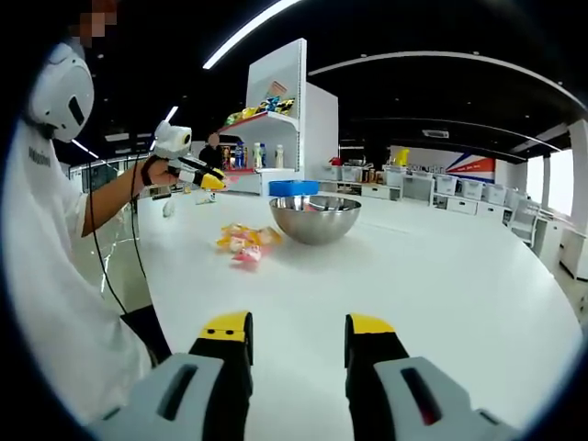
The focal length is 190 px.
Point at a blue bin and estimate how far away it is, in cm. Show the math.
Location: (280, 188)
Edge pixels: (269, 189), (318, 186)
Apparent span = √((318 - 269)² + (189 - 186)²) = 49 px
Physical span ≈ 30.9 cm
Distance from the camera = focal length × physical span / apparent span = 190 × 30.9 / 49 = 119.8 cm
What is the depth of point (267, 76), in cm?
136.4
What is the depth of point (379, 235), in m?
0.485
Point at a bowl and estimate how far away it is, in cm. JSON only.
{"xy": [313, 220], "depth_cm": 33.8}
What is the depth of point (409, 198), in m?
2.165
